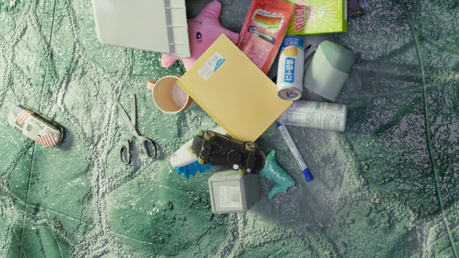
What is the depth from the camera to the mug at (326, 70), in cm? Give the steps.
Edges: (340, 45), (316, 93)
Actual span across the view ≈ 11.2 cm
Span in the image = √((340 − 316)² + (93 − 45)²) = 54 px
Focal length ≈ 460 px
Distance from the camera = focal length × actual span / span in the image = 460 × 11.2 / 54 = 95.4 cm
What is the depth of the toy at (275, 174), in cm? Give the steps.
Edges: (265, 157), (287, 190)
Actual span across the view ≈ 8.8 cm
Span in the image = √((287 − 265)² + (190 − 157)²) = 40 px
Distance from the camera = focal length × actual span / span in the image = 460 × 8.8 / 40 = 101.2 cm
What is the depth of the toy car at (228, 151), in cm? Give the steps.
Edges: (192, 143), (265, 160)
Actual span across the view ≈ 15.6 cm
Span in the image = √((265 − 192)² + (160 − 143)²) = 75 px
Distance from the camera = focal length × actual span / span in the image = 460 × 15.6 / 75 = 95.7 cm
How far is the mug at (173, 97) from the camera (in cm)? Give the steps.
Edges: (162, 77), (180, 112)
Actual span across the view ≈ 8.8 cm
Span in the image = √((180 − 162)² + (112 − 77)²) = 39 px
Distance from the camera = focal length × actual span / span in the image = 460 × 8.8 / 39 = 103.8 cm
